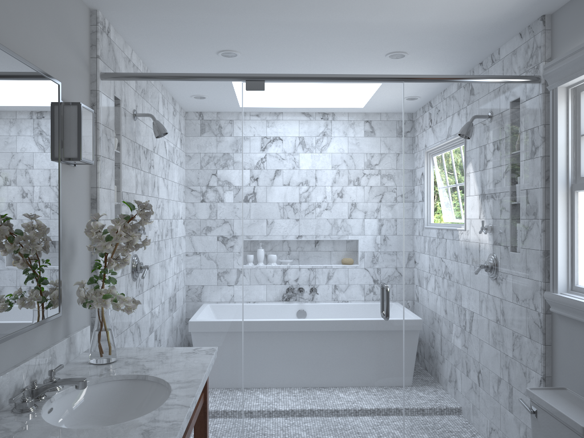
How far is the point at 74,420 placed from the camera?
1.86 metres

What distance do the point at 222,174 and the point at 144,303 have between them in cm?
252

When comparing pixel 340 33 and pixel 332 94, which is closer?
pixel 340 33

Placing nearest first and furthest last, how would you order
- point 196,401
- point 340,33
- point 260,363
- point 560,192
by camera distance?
point 196,401
point 560,192
point 340,33
point 260,363

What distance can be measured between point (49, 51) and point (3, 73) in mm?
453

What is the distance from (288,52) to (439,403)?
3.98 metres

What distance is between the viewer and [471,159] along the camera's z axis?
20.7ft

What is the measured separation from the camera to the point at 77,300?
2202 millimetres

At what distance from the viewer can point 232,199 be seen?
7.12 meters

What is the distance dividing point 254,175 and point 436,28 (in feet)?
15.4

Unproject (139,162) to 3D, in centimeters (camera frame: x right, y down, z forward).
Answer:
(-186, -69, 618)

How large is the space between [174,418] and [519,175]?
536cm

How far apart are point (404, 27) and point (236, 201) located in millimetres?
4617

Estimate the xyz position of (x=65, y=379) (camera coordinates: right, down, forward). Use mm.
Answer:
(-793, 563, 1774)

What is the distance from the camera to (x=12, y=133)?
1.72 meters

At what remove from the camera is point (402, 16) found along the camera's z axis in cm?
262

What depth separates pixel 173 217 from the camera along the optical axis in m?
6.62

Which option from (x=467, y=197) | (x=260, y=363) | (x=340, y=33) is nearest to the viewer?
(x=340, y=33)

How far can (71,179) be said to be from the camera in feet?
7.51

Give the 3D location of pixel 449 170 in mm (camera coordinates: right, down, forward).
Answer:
(2122, -659, 6832)

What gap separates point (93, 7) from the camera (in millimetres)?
2495

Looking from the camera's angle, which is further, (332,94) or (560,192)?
(332,94)

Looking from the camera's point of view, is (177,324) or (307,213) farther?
(307,213)
